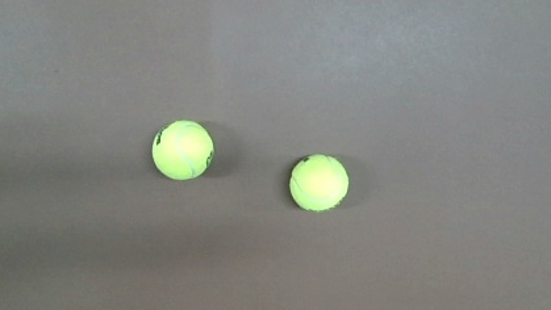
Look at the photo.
<question>In the real world, how wide is the tennis ball at x=184, y=149? Use meters.</question>
<answer>0.066</answer>
